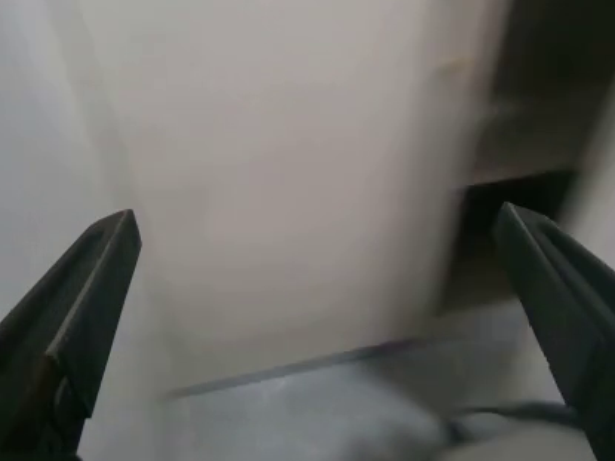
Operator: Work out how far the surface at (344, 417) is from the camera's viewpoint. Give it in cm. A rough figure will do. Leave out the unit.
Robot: 83
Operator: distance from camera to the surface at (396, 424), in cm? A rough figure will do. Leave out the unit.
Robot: 82
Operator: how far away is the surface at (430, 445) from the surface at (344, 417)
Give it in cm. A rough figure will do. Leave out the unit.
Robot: 15
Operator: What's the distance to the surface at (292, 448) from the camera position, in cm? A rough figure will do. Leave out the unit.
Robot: 79
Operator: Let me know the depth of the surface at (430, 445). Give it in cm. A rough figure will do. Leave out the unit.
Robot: 80
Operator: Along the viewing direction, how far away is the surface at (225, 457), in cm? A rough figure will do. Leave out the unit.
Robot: 77
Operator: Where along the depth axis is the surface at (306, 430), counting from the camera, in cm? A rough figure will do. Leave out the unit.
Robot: 81
